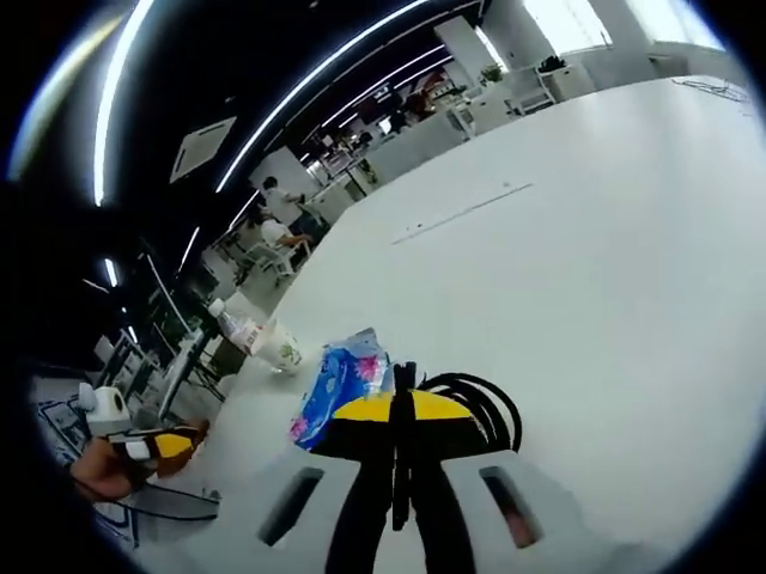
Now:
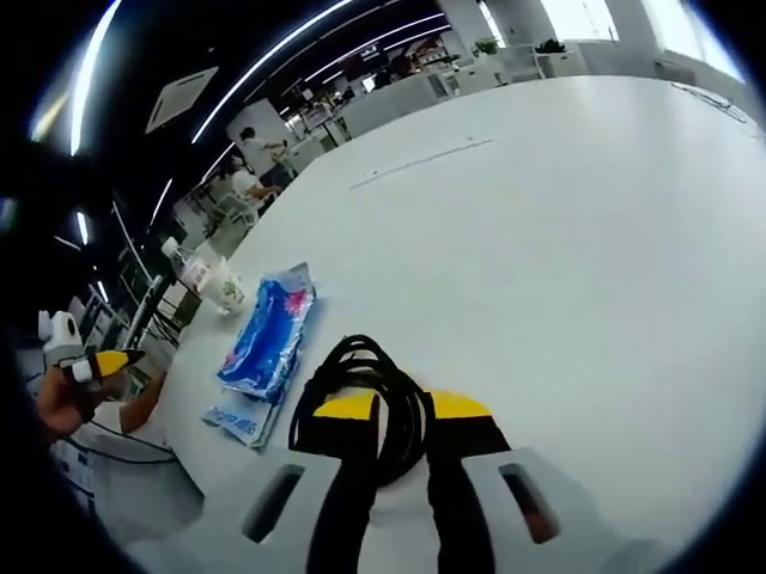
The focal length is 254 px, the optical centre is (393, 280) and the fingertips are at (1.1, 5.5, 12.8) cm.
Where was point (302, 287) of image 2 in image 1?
[372, 353]
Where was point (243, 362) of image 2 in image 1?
[320, 430]
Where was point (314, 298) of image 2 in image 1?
[387, 363]
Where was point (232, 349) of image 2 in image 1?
[299, 412]
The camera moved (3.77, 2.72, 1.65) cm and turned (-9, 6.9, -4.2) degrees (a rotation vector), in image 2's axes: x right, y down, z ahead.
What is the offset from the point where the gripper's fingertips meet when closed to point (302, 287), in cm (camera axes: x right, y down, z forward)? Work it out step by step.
Same point in image 1: (372, 353)
Lens distortion: too large to triangulate
Depth ~ 26.8 cm
Right of the camera ~ -10.1 cm
Down from the camera ~ 0.8 cm
Offset = (right, down, depth) - fingertips = (-10.1, 0.8, 26.8) - (1.1, 5.5, 12.8) = (-11.2, -4.7, 14.0) cm
Between the fingers? no
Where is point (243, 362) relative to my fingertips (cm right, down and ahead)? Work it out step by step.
Same point in image 1: (320, 430)
Lens distortion: too large to triangulate
Depth ~ 20.6 cm
Right of the camera ~ -14.6 cm
Down from the camera ~ 8.0 cm
Offset = (right, down, depth) - fingertips = (-14.6, 8.0, 20.6) - (1.1, 5.5, 12.8) = (-15.7, 2.5, 7.8) cm
Between the fingers? no
